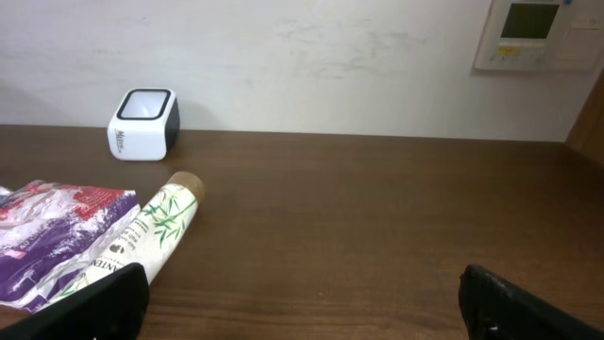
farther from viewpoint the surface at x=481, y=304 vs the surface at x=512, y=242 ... surface at x=512, y=242
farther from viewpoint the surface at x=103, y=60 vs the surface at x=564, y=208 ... surface at x=103, y=60
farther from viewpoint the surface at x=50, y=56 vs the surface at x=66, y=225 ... surface at x=50, y=56
